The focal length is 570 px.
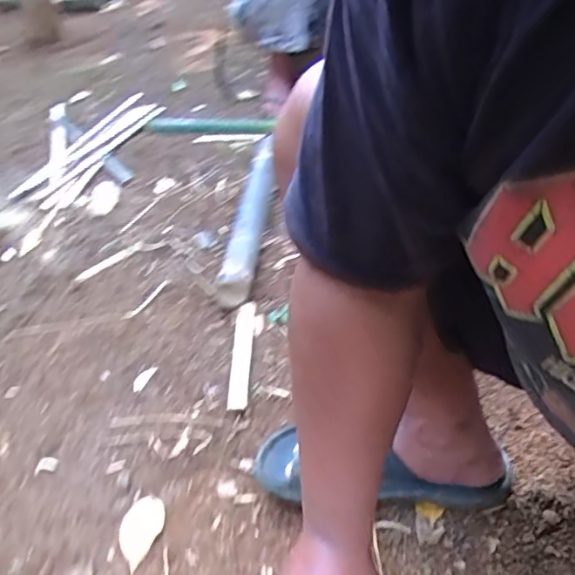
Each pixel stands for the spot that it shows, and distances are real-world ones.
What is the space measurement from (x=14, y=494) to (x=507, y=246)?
713 millimetres

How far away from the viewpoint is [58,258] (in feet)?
3.882

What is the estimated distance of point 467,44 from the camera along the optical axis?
189 millimetres

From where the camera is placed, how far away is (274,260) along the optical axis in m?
1.112

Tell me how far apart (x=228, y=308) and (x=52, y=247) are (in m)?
0.472

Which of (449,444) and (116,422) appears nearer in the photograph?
(449,444)

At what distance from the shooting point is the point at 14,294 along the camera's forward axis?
107.3cm

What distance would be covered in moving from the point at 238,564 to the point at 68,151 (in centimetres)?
130.3

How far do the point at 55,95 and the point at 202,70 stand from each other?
565mm

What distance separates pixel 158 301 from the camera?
103.8 cm

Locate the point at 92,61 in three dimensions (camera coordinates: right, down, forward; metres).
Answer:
(-0.828, -0.960, 2.411)

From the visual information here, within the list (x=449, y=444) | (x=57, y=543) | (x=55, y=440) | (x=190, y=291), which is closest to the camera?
(x=449, y=444)

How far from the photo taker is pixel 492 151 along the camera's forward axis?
0.204 metres

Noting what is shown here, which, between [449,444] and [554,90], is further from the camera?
[449,444]

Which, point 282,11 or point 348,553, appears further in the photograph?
point 282,11

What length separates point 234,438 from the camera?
0.773 m

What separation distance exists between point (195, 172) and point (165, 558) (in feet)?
3.304

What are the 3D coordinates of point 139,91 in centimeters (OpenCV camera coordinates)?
(-50.6, -66.8, 194.6)

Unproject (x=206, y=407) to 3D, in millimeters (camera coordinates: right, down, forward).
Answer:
(-118, 174, 829)

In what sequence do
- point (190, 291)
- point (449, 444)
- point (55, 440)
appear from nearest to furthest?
point (449, 444) → point (55, 440) → point (190, 291)

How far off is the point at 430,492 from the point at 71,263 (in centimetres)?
84.7

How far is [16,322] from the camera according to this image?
1001 mm

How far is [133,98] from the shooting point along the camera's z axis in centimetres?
190.5
